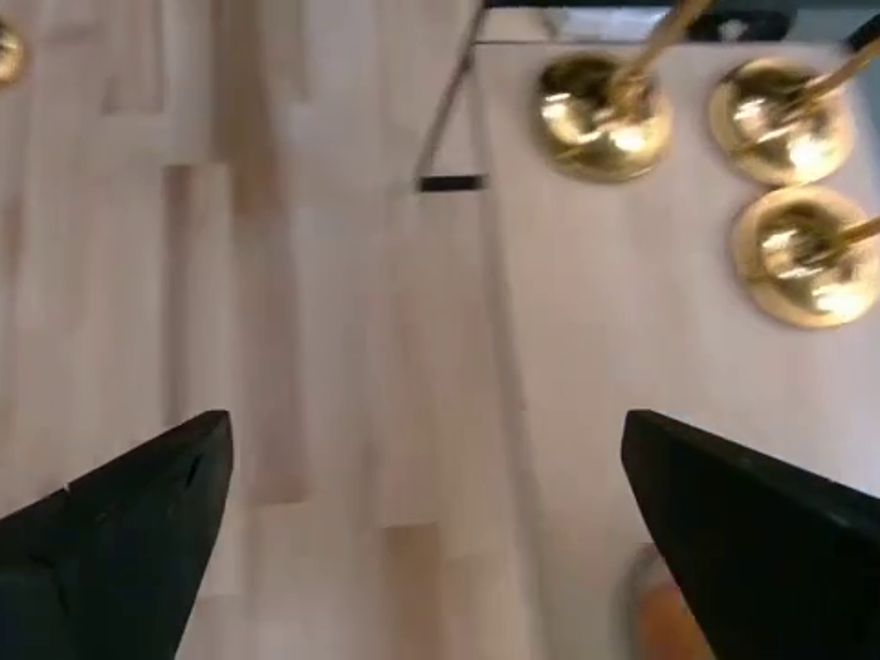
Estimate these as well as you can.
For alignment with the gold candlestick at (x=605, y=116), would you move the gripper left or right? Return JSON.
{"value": "right"}

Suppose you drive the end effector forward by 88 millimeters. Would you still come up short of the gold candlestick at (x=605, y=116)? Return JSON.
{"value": true}

